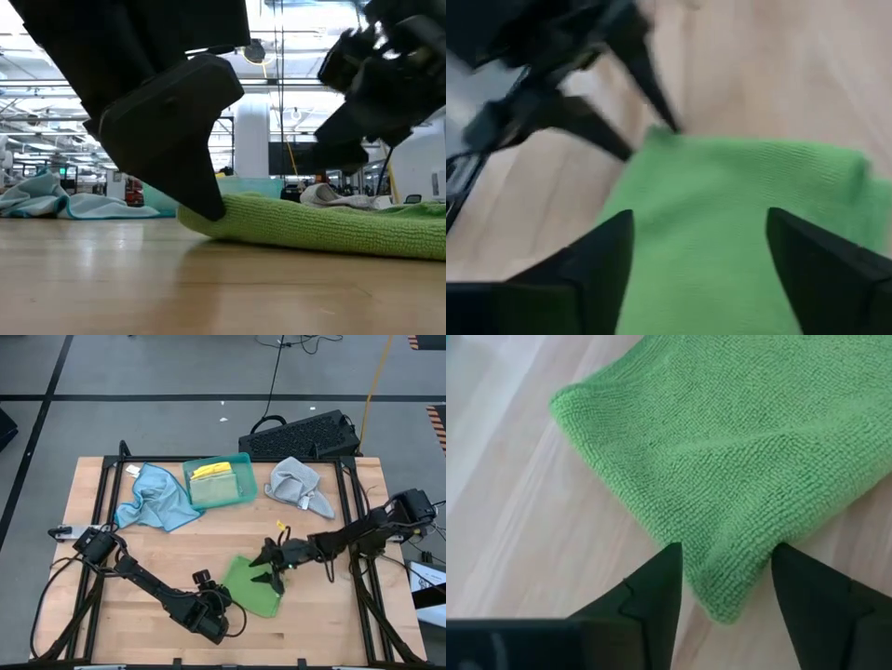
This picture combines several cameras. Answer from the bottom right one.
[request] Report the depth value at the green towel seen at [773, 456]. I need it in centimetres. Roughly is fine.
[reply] 12
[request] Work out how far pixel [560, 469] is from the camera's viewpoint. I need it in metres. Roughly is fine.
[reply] 0.19
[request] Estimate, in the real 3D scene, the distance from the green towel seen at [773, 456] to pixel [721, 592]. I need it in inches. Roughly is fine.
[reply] 2
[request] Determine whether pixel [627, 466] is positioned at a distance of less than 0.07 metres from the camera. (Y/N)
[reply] N
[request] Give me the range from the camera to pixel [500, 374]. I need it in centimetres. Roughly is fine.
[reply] 25
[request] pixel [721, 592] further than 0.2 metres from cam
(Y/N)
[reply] N
